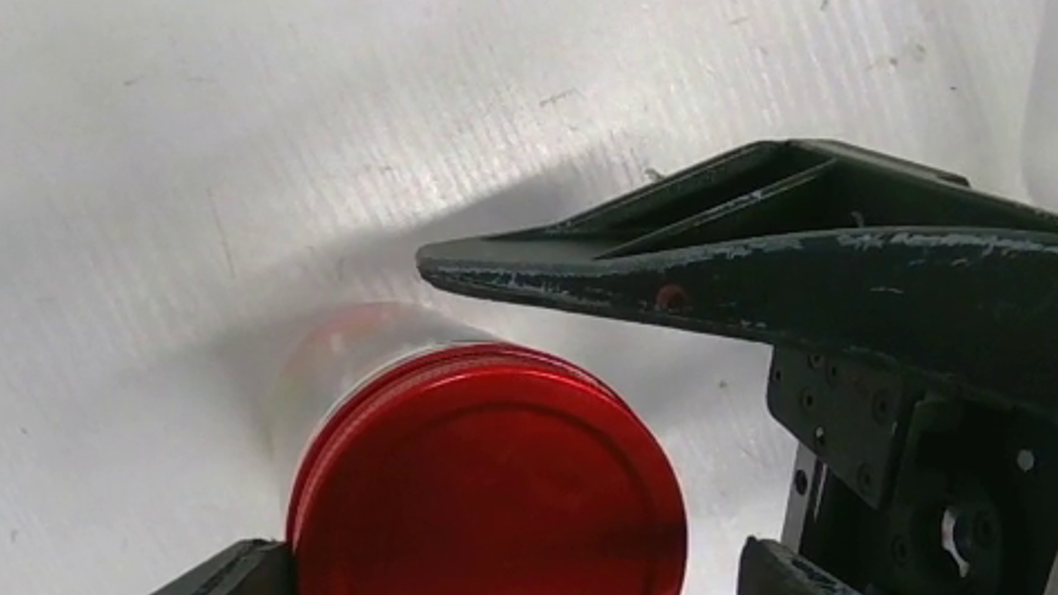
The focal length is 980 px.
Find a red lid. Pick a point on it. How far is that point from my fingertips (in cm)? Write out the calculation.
Where the fingertips would meet: at (513, 563), depth ≈ 14.9 cm
Red lid: at (488, 542), depth ≈ 14.7 cm
Forward = object depth - fingertip depth = 14.7 - 14.9 = -0.2 cm
Right of the fingertips ≈ -0.4 cm
Down from the fingertips ≈ -0.3 cm
Total distance = √(forward² + right² + down²) = √((-0.2)² + (-0.4)² + (-0.3)²) = 0.5 cm
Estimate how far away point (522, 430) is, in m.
0.145
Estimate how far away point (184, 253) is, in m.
0.245
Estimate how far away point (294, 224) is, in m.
0.251
